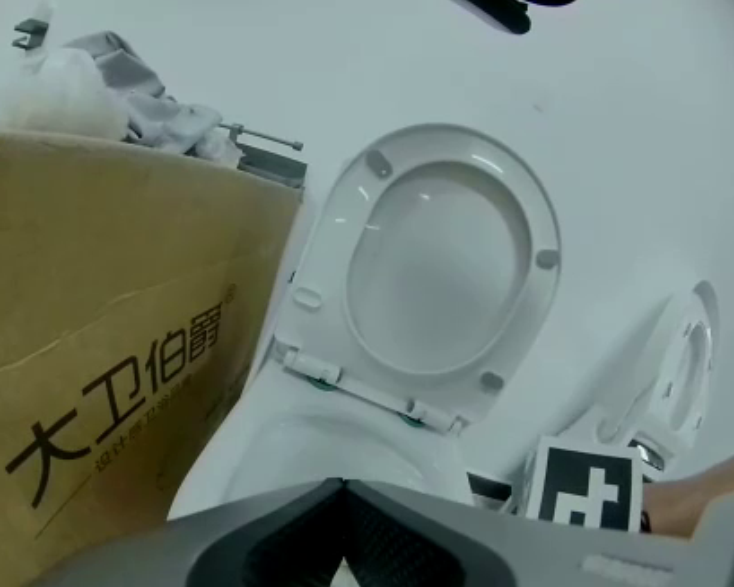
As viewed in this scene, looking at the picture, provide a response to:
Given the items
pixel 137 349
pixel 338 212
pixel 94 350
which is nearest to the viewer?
pixel 94 350

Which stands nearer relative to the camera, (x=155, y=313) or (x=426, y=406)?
(x=155, y=313)

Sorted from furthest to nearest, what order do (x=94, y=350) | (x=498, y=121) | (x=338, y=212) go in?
(x=498, y=121) → (x=338, y=212) → (x=94, y=350)

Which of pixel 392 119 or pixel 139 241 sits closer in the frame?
pixel 139 241

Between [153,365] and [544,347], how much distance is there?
80.1 centimetres

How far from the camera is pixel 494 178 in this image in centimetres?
34.4

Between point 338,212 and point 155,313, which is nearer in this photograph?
point 155,313

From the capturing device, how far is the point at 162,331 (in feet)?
0.819

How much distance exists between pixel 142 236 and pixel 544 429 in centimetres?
100.4

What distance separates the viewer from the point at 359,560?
7.2cm

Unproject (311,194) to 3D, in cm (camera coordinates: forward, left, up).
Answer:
(56.8, 11.3, 21.1)

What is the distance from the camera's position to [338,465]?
0.387 m

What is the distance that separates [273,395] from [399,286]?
0.230 meters

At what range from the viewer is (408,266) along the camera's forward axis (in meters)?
0.373

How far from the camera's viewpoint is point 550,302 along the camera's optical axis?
36.4 cm

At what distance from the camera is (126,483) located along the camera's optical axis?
0.205 metres

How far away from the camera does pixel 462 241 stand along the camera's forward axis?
14.46 inches

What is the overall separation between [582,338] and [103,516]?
100.6 centimetres

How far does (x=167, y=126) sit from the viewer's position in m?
0.260

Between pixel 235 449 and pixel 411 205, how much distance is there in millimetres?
363

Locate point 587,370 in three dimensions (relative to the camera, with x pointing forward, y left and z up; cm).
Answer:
(65.2, -63.6, -18.8)

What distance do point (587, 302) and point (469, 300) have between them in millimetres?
473

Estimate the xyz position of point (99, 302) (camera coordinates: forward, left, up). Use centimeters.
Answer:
(15.2, 20.0, 0.4)
